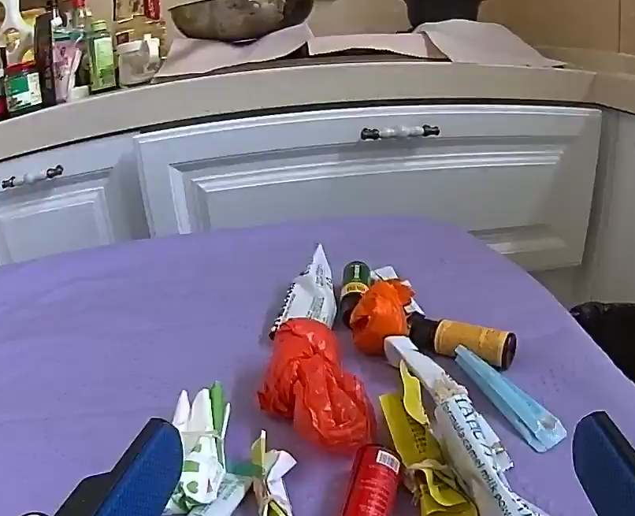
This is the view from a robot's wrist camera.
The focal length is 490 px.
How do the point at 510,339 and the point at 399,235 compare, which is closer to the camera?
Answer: the point at 510,339
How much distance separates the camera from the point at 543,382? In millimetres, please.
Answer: 270 mm
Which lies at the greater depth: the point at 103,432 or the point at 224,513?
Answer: the point at 103,432
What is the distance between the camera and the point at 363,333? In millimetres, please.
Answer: 308 mm
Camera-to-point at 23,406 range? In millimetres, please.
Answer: 289 mm
